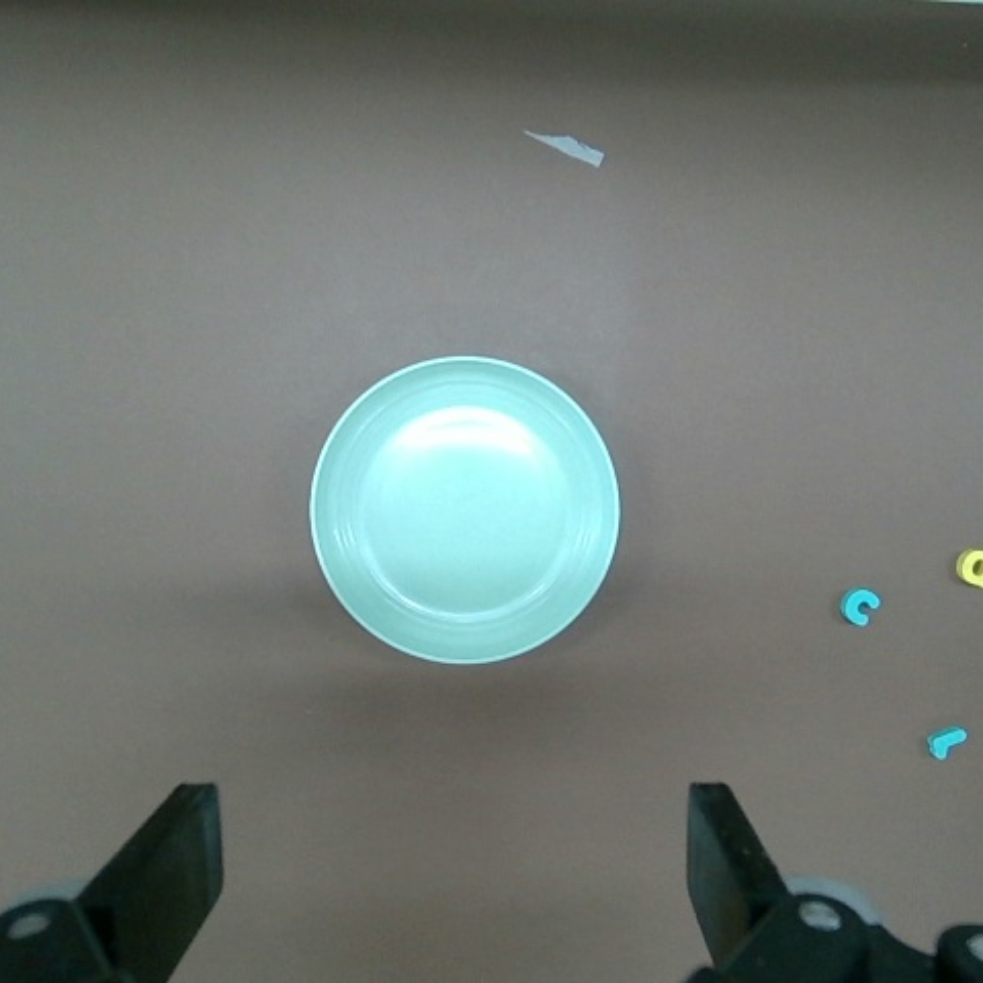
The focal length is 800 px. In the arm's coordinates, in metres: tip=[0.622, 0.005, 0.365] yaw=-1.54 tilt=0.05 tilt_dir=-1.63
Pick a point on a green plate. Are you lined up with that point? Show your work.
Green plate: pixel (465, 508)
Going straight down, the gripper lands at: (464, 544)
Gap right in the image ≈ 0.001 m
Gap up in the image ≈ 0.024 m
Image right, in the arm's axes = (cos(yaw), sin(yaw)) = (cos(-1.54), sin(-1.54)) = (0.031, -1.000)
Image up, in the arm's axes = (-sin(yaw), cos(yaw)) = (1.000, 0.031)
Move = gap right × image right + gap up × image up = 0.001 × (0.031, -1.000) + 0.024 × (1.000, 0.031) = (0.024, 0.000) m
Target = tip + move = (0.622, 0.005) + (0.024, 0.000) = (0.646, 0.005) m
Distance to move = √(0.024² + 0.000²) = 0.024 m
Lined up (within 0.02 m)? 0.024 ≥ 0.02, so no
